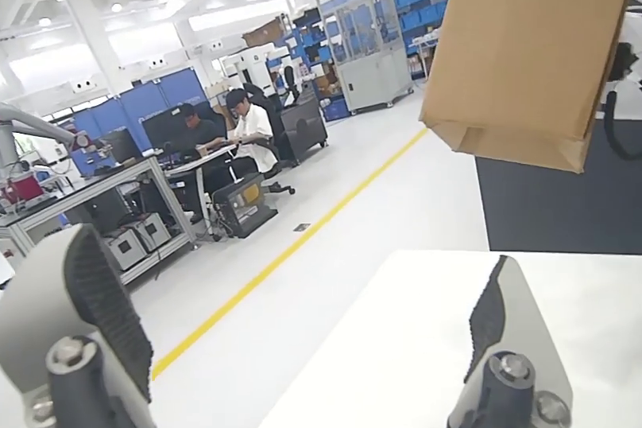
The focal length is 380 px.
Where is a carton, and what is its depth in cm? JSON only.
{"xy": [526, 60], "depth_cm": 16.6}
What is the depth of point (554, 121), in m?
0.16
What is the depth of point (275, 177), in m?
4.56
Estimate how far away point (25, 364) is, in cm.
7.3
